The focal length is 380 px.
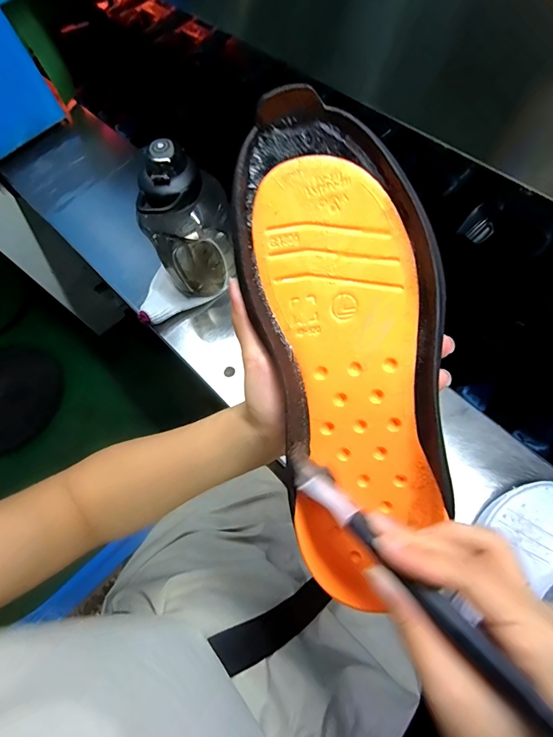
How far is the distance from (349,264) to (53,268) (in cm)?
105.8

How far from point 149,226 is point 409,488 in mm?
471

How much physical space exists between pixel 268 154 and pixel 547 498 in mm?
468

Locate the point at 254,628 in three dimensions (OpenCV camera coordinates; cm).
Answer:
(-1.9, 23.0, 33.6)

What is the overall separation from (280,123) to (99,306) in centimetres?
115.2

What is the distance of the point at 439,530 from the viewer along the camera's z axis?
20.3 centimetres

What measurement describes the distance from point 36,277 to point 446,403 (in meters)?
1.067

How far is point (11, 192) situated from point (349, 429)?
943mm

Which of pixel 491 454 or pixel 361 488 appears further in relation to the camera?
pixel 491 454

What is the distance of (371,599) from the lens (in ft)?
0.762

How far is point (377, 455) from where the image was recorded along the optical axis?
0.238 meters

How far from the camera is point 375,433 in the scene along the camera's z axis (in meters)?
0.235

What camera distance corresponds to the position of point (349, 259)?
23.0cm

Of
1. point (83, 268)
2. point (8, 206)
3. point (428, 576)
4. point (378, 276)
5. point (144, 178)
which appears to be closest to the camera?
point (428, 576)

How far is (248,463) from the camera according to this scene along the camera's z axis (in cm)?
28.2

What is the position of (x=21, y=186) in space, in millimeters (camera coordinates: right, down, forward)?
(-526, -376, 787)

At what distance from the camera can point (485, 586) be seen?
0.163 m

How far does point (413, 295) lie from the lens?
22.2cm

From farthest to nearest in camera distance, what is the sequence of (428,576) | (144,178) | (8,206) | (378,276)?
(8,206), (144,178), (378,276), (428,576)

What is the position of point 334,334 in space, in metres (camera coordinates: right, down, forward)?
(0.036, -0.021, 0.237)

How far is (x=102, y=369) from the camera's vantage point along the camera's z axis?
4.643ft

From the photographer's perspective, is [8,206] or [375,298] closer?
[375,298]

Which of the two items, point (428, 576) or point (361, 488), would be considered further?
point (361, 488)
